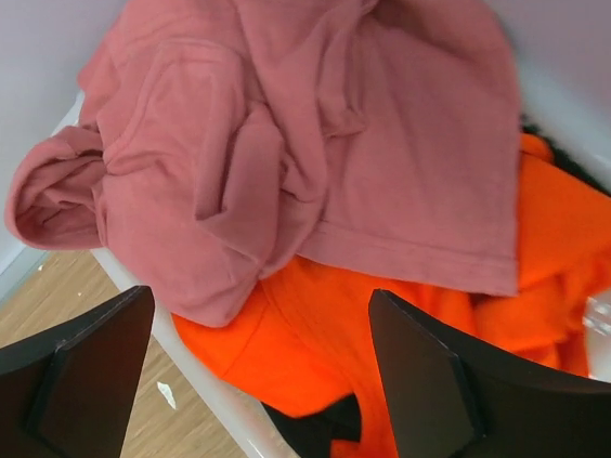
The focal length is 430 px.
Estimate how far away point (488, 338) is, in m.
0.221
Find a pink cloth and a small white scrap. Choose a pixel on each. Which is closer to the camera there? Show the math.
Pink cloth: at (333, 126), depth ≈ 20.6 cm
Small white scrap: at (164, 389), depth ≈ 39.5 cm
Comparison: 20.6 < 39.5
Closer: pink cloth
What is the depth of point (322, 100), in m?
0.200
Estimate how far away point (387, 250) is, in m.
0.217
